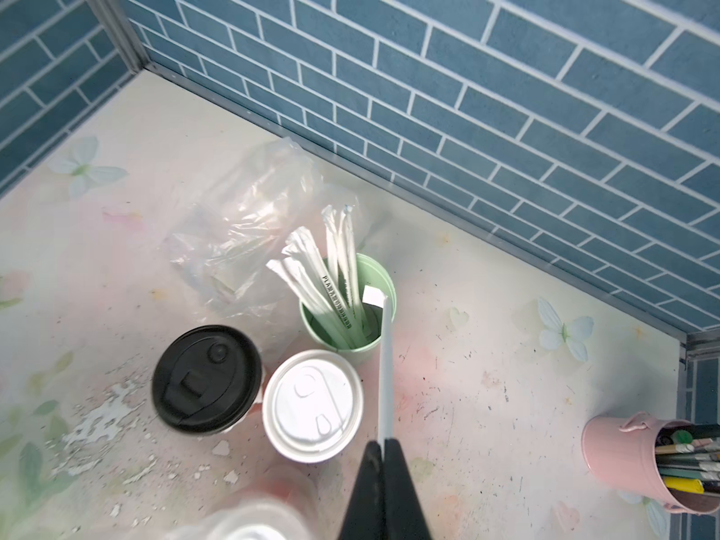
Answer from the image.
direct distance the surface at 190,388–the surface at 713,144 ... 22.3 inches
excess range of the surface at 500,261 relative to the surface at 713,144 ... 9.5 inches
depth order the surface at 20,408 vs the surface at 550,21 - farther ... the surface at 20,408
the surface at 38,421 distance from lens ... 15.8 inches
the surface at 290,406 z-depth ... 10.4 inches
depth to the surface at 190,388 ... 10.3 inches
